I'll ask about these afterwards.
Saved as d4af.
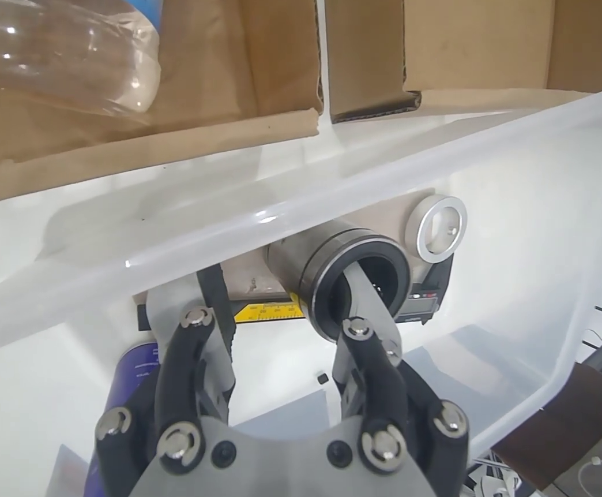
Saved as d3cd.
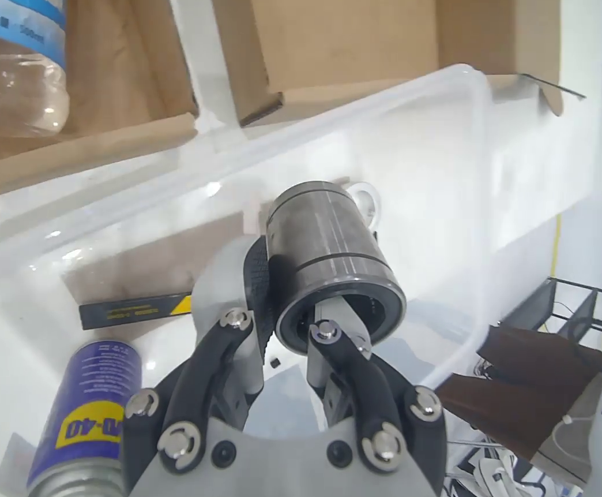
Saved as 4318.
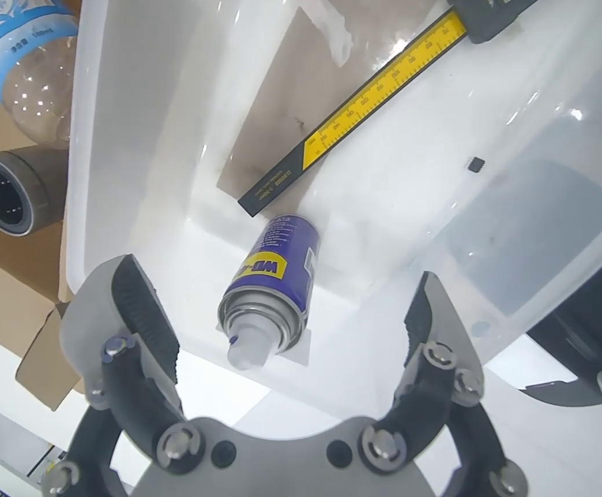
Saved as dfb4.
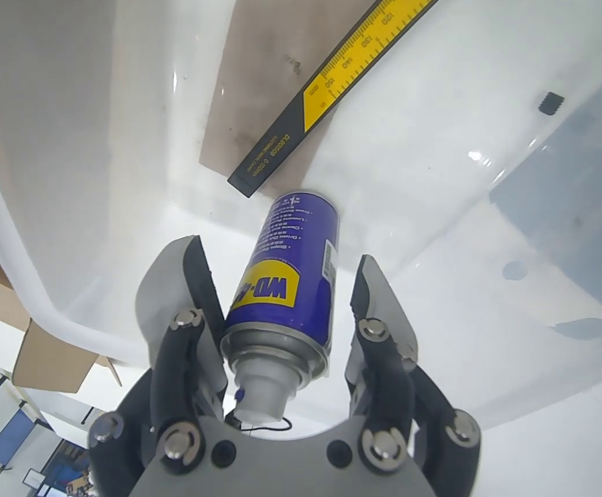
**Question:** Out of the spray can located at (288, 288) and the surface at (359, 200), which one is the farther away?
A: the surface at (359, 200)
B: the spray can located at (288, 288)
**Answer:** A

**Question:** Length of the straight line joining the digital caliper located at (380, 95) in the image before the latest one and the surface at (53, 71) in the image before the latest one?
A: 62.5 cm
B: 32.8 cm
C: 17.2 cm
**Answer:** C

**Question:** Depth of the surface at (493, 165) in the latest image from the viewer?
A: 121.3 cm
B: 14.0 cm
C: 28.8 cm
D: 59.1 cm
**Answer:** B

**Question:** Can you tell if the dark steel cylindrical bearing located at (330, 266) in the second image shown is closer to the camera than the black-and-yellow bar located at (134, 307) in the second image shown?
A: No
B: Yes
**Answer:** B

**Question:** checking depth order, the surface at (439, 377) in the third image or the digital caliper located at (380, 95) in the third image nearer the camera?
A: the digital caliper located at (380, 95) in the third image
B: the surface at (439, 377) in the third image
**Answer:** B

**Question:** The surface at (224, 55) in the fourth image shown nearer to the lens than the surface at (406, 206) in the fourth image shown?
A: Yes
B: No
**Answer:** A

